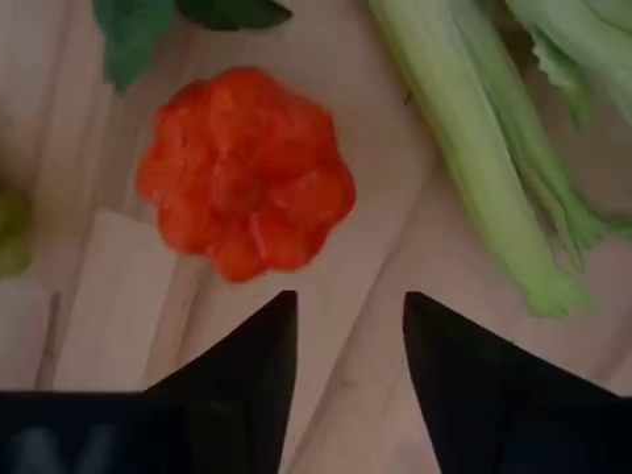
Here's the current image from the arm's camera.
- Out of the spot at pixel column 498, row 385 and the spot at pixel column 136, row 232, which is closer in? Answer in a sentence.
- Between the spot at pixel column 498, row 385 and the spot at pixel column 136, row 232, the one closer to the camera is the spot at pixel column 498, row 385.
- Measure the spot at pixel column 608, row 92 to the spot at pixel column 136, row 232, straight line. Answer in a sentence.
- The distance from the spot at pixel column 608, row 92 to the spot at pixel column 136, row 232 is 198 mm.
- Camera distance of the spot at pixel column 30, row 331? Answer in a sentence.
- The spot at pixel column 30, row 331 has a depth from the camera of 216 mm.
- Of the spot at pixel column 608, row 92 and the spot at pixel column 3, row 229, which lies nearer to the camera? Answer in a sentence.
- Of the spot at pixel column 608, row 92 and the spot at pixel column 3, row 229, nearest the camera position is the spot at pixel column 608, row 92.
